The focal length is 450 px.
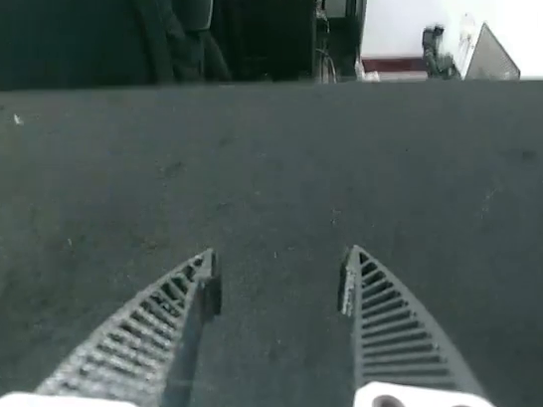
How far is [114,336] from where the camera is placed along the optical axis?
0.099 metres

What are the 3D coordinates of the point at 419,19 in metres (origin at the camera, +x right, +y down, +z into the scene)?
(0.458, -0.572, 1.415)

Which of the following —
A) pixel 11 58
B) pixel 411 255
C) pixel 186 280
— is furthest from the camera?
pixel 11 58

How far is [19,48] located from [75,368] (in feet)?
2.063

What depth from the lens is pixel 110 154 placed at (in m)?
0.361

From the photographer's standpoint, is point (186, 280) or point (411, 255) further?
point (411, 255)

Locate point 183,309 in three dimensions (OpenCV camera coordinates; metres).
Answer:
(-0.021, 0.026, 0.108)

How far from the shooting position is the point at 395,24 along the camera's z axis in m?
1.446

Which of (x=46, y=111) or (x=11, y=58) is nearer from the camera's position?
(x=46, y=111)

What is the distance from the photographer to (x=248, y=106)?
15.17 inches

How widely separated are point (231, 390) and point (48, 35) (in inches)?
21.55

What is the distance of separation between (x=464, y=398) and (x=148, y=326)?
0.065 meters

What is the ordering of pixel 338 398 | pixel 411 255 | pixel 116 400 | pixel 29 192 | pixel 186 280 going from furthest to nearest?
pixel 29 192 > pixel 411 255 > pixel 338 398 > pixel 186 280 > pixel 116 400

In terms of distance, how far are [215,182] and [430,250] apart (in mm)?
153

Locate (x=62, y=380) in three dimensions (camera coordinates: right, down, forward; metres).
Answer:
(-0.040, 0.034, 0.087)

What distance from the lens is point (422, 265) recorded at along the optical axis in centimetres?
26.5

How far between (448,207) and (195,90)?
0.243 metres

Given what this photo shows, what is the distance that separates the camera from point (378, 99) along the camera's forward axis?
37.5 cm

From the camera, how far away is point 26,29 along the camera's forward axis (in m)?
0.577

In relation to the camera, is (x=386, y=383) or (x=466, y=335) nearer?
(x=386, y=383)

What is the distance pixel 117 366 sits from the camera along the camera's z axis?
0.092 metres

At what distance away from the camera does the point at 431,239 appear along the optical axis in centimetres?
27.6

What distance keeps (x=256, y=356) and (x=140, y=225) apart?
0.125 meters
